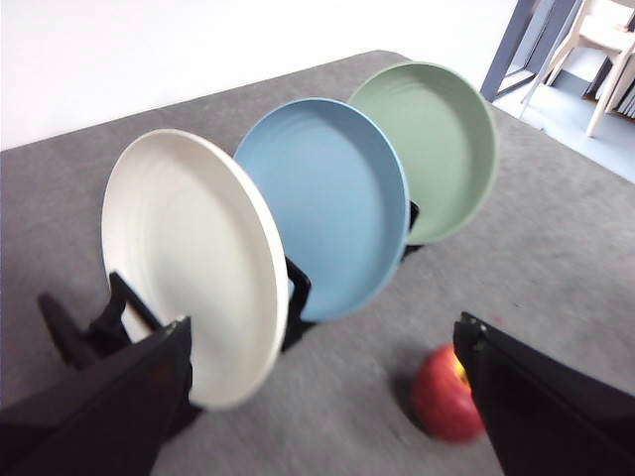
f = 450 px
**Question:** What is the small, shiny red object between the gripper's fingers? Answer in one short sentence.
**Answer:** It looks like a red apple.

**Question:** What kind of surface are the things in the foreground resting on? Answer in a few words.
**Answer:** A dark grey tabletop

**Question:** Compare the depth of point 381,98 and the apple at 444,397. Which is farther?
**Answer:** Point 381,98

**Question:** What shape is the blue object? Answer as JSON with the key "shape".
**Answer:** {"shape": "round"}

